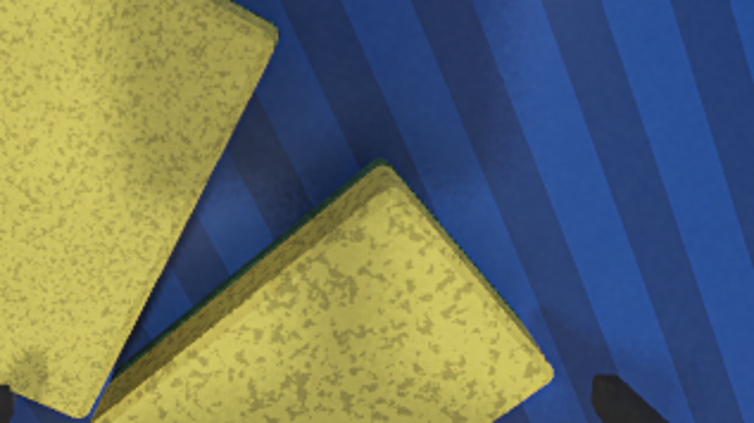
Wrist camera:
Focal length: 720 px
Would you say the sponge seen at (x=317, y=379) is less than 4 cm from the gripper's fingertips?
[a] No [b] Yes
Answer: [b] Yes
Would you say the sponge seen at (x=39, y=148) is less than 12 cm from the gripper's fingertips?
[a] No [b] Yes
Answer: [b] Yes
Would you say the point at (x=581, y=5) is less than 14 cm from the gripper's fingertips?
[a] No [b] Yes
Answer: [b] Yes
